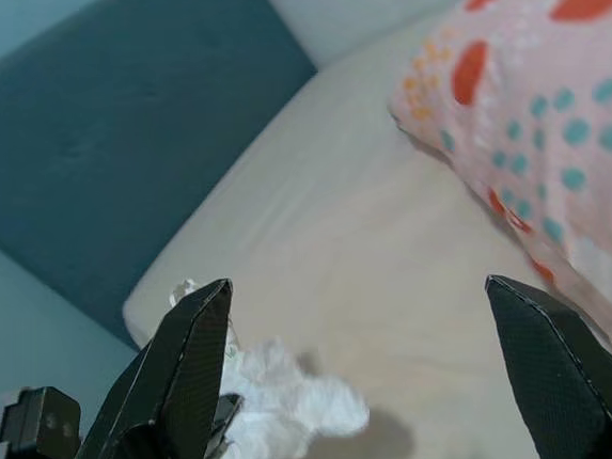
nearest pick (pixel [495, 28], pixel [334, 338]) = Pixel [495, 28]
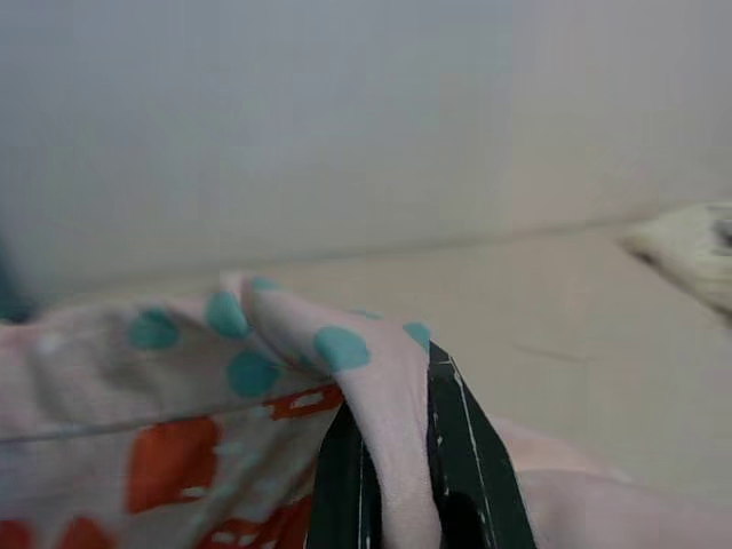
nearest pick (pixel [396, 463], pixel [108, 260]) = Pixel [396, 463]
